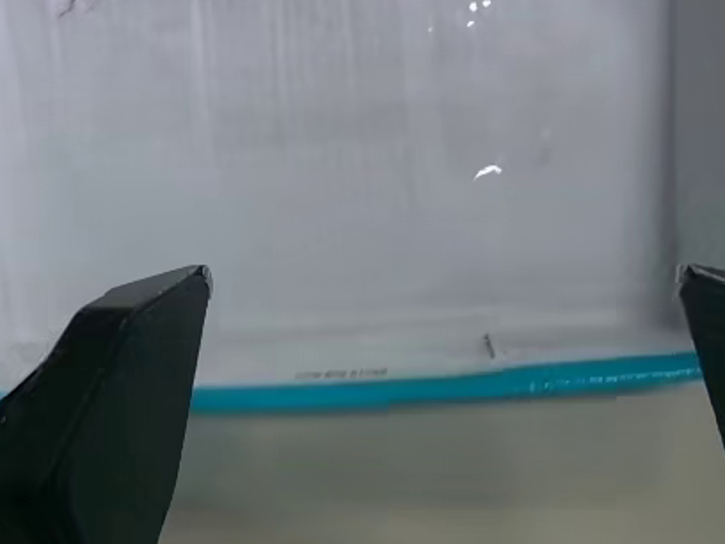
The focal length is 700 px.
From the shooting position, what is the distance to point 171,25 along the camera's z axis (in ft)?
0.749

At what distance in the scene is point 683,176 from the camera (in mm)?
198

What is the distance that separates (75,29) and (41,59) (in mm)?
15

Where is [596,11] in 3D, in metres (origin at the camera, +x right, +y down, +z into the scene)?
(0.070, -0.078, 0.206)

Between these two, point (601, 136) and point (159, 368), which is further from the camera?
point (601, 136)

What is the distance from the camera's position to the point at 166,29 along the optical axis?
22.9 cm

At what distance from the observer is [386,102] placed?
0.220 meters

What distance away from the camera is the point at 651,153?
0.207 m

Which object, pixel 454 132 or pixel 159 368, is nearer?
pixel 159 368

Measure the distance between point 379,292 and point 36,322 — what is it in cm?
11.8

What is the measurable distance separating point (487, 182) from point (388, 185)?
3.2cm

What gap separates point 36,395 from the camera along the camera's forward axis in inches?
2.60

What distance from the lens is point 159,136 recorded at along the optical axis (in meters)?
0.233

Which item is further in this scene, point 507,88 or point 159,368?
point 507,88

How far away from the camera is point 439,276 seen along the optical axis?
0.748ft

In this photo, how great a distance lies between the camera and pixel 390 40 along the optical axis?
0.218 m

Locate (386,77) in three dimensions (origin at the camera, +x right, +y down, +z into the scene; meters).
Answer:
(0.008, -0.061, 0.219)

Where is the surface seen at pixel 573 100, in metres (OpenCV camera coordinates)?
(0.064, -0.052, 0.210)

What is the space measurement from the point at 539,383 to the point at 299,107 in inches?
4.45

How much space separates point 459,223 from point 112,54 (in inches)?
4.98

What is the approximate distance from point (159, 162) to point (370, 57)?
0.078 m
